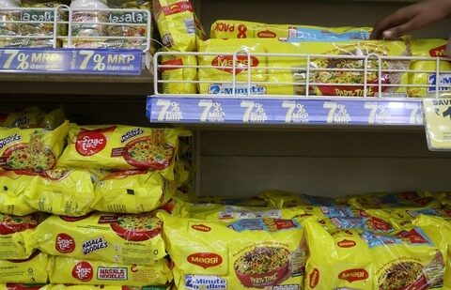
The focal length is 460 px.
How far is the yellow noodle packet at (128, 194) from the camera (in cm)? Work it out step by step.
Endpoints: (94, 190), (175, 190)
Physical size ~ 19.5 cm
Size in the image = 175 - 94 = 81 px
Depth = focal length * physical size / size in the image = 460 * 19.5 / 81 = 110.7 cm
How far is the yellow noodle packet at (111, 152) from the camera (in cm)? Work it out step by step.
Endpoints: (67, 141), (176, 155)
Physical size ~ 27.7 cm
Size in the image = sqrt((176 - 67)**2 + (155 - 141)**2) = 110 px
Depth = focal length * physical size / size in the image = 460 * 27.7 / 110 = 115.8 cm
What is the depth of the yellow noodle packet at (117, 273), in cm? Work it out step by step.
Endpoints: (48, 270), (171, 273)
Physical size ~ 30.4 cm
Size in the image = sqrt((171 - 48)**2 + (273 - 270)**2) = 123 px
Depth = focal length * physical size / size in the image = 460 * 30.4 / 123 = 113.7 cm
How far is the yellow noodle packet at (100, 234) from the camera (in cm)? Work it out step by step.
Endpoints: (34, 238), (163, 238)
Physical size ~ 31.4 cm
Size in the image = 163 - 34 = 129 px
Depth = focal length * physical size / size in the image = 460 * 31.4 / 129 = 112.0 cm
